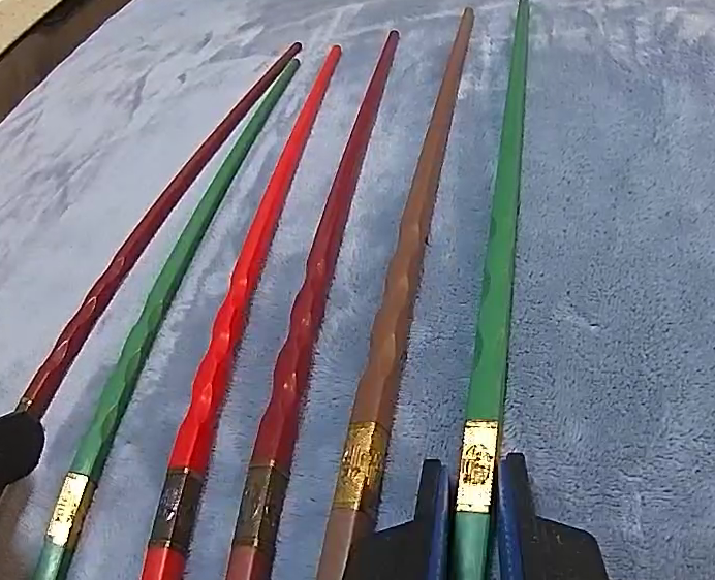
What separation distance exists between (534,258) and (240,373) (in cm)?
7.9

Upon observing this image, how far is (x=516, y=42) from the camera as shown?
226 mm

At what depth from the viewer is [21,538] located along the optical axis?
15.2 cm

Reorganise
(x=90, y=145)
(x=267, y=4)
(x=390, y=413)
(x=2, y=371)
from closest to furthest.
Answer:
(x=390, y=413), (x=2, y=371), (x=90, y=145), (x=267, y=4)

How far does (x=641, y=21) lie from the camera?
214mm

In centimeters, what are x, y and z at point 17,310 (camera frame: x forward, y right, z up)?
(22.7, -13.5, -0.6)

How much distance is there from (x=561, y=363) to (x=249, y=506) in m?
0.073

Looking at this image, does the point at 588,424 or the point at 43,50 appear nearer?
the point at 588,424

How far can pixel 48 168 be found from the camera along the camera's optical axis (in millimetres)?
310

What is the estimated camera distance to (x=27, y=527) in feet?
0.503

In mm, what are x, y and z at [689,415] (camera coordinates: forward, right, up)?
(111, 64, -24)

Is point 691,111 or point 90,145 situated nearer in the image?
point 691,111

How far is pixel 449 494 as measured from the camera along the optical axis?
11.8 centimetres

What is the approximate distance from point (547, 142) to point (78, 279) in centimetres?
17.0

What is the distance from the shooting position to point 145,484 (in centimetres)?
14.9

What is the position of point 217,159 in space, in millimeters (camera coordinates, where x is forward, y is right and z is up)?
(242, -55, 50)

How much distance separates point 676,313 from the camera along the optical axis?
12.7 centimetres

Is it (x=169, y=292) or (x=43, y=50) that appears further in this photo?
(x=43, y=50)

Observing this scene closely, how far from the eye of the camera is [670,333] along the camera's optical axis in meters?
0.124

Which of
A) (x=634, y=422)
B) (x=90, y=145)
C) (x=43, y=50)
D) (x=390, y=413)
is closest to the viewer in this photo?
(x=634, y=422)

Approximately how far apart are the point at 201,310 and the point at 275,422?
0.055 meters

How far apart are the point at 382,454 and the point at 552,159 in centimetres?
9.9

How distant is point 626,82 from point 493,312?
104 millimetres
